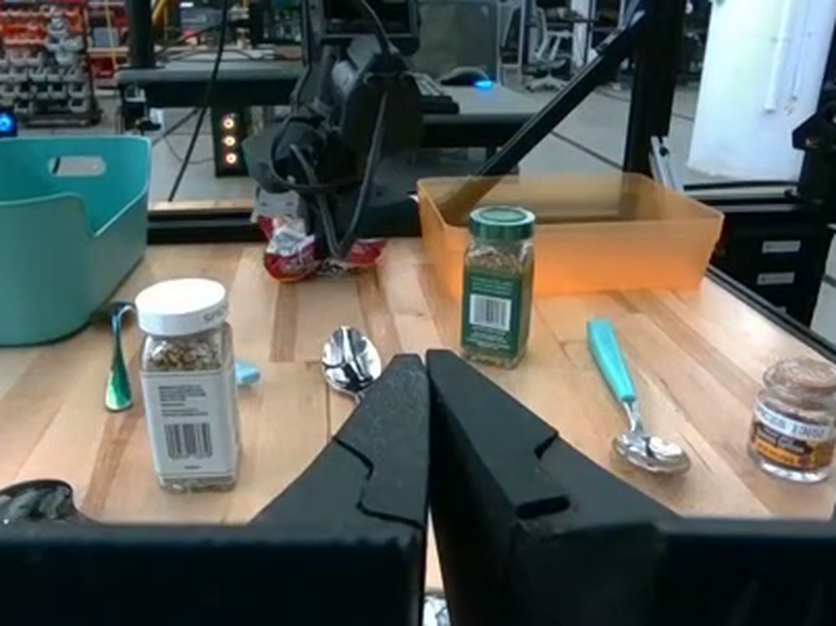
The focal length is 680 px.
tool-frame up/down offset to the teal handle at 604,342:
0.164 m down.
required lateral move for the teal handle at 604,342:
Right.
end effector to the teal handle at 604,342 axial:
0.339 m.
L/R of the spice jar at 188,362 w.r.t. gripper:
Left.
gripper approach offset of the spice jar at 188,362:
0.199 m.
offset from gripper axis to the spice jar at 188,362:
0.094 m left and 0.105 m down.
